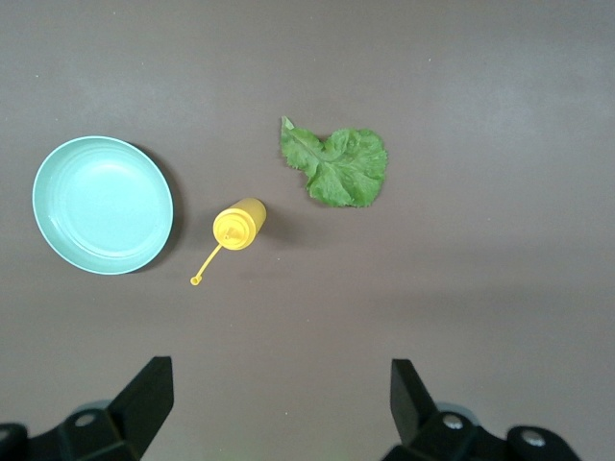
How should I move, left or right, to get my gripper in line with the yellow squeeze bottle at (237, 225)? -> left
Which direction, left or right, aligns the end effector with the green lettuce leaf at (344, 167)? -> right
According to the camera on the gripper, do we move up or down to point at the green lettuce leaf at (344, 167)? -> up
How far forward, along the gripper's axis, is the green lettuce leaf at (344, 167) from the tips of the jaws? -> 38.1 cm
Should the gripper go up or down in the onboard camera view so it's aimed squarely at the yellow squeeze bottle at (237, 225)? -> up
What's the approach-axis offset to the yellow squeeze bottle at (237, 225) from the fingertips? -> 24.3 cm
